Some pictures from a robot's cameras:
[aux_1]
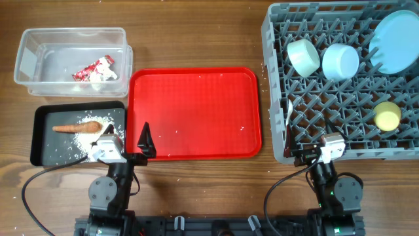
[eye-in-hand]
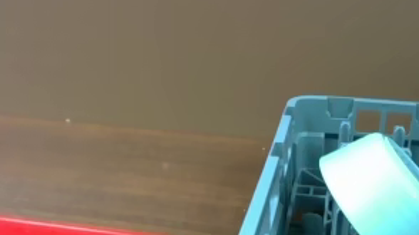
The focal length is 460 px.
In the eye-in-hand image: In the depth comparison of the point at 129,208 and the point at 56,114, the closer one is the point at 129,208.
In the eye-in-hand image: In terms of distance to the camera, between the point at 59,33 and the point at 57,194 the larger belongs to the point at 59,33.
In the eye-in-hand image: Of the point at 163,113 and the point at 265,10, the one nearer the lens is the point at 265,10.
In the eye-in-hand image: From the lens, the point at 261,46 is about 23.5 inches away.
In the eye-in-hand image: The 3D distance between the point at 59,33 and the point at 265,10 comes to 11.5 inches.
